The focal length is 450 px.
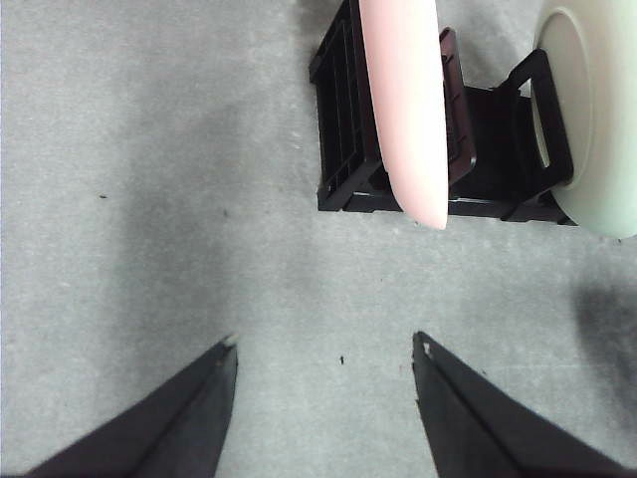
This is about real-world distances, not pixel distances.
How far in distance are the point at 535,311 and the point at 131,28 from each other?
372 mm

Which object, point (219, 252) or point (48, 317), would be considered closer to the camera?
point (48, 317)

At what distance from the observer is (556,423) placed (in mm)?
342

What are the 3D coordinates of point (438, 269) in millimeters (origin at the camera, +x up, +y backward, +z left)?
(-23, -348, -86)

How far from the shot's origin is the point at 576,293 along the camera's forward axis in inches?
15.20

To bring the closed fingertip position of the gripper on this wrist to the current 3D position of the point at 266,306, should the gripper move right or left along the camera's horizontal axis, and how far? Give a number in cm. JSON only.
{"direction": "left", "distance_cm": 4.0}

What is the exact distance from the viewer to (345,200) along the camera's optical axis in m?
0.31

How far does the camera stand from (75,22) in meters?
0.31

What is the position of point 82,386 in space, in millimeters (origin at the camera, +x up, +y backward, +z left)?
(-81, -248, 133)

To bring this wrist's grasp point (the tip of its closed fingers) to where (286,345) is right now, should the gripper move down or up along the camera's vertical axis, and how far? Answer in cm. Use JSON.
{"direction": "down", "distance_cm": 3.9}

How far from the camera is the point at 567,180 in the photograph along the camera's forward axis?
0.32 meters

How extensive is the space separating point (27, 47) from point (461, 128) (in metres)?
0.29

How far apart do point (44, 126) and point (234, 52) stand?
0.466 feet

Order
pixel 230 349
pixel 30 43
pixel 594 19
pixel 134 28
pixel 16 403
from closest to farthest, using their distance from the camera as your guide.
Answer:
pixel 230 349 < pixel 16 403 < pixel 594 19 < pixel 30 43 < pixel 134 28

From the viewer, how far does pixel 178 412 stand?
8.5cm

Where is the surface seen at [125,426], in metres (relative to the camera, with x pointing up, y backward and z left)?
(-0.033, -0.080, 0.035)

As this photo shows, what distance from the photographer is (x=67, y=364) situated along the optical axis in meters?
0.25

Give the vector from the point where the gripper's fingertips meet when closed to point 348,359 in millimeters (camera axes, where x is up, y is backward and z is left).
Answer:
(-51, -180, -14)

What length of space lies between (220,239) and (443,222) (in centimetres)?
14.4

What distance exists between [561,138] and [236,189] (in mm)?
229

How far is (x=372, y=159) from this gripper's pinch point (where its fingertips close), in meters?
0.16

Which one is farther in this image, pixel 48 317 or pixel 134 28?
pixel 134 28

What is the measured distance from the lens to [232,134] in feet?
1.06

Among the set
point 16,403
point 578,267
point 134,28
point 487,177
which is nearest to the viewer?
point 16,403

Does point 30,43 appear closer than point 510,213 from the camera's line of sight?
Yes

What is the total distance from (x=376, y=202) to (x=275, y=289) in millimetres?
98

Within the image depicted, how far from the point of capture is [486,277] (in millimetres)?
360
